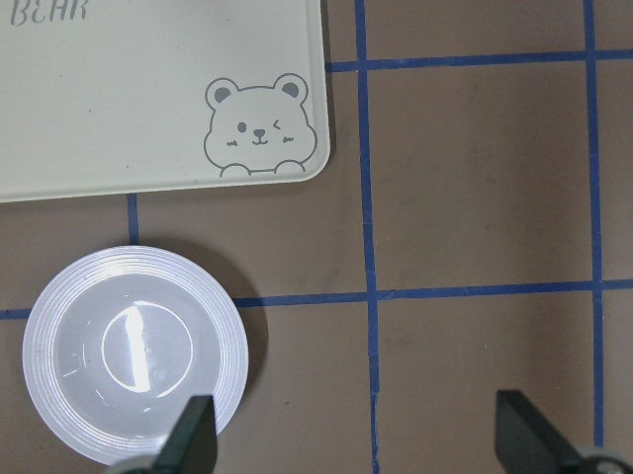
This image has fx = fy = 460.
- how far point x=265, y=221 from point x=42, y=451
(in mm) No need to be exact.
- approx 344mm
- Give me the direct distance from point x=299, y=82 to point x=334, y=234. (in mm) No need to be exact.
- Around 161mm, point to point.
- I want to know how far point x=369, y=283 is from point x=237, y=74. (in mm) No need to be exact.
- Estimated: 256mm.
- Can you tell how far point x=369, y=283 is from the camera in mm? No need to be exact.
- It's roughly 480mm from the lens.
- At what distance from the camera does point x=334, y=234 appear in mm? No need to be exact.
- I'd estimate 477mm.
